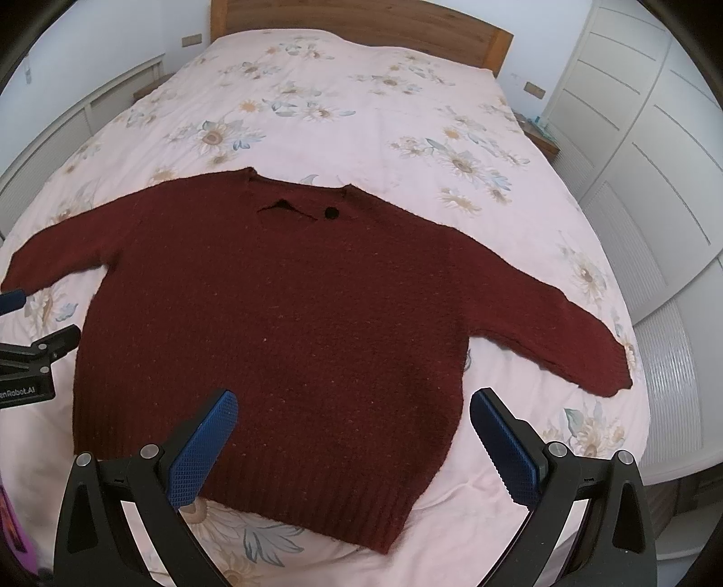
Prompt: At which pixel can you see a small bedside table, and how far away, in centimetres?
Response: column 539, row 138, 122.4 centimeters

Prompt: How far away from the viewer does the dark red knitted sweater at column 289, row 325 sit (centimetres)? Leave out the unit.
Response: 29.9

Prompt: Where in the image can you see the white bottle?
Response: No white bottle visible

